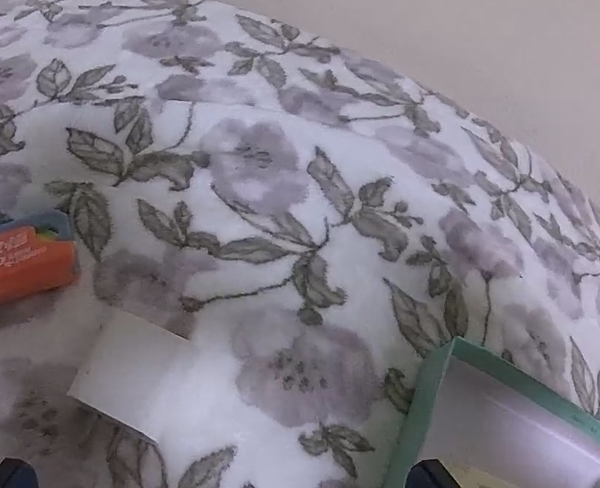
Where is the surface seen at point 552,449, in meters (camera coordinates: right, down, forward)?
(0.158, 0.110, 0.220)

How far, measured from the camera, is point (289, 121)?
0.944ft

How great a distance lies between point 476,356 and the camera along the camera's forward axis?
0.21m

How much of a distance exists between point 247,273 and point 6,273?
11.8 centimetres

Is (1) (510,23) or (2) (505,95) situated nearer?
(1) (510,23)

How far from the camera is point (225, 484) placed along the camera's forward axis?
6.62 inches

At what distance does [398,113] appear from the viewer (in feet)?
1.12

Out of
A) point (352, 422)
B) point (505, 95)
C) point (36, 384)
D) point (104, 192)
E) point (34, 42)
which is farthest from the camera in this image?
point (505, 95)

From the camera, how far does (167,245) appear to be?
22.3cm

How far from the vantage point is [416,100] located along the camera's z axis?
362 mm

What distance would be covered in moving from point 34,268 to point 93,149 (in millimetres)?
94

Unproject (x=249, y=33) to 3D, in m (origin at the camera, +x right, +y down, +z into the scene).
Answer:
(-0.035, -0.182, 0.356)

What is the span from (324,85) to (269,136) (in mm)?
92

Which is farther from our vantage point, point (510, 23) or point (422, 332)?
point (510, 23)

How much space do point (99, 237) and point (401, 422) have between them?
0.587ft

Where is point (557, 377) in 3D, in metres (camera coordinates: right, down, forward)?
(0.171, 0.075, 0.251)

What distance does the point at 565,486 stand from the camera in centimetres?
20.9

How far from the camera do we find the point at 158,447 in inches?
6.64

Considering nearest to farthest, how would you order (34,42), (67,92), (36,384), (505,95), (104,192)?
1. (36,384)
2. (104,192)
3. (67,92)
4. (34,42)
5. (505,95)

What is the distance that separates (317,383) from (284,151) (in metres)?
0.14

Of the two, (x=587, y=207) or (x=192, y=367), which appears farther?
(x=587, y=207)

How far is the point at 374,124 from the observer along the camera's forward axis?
0.32 metres

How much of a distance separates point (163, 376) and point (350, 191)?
16.2cm
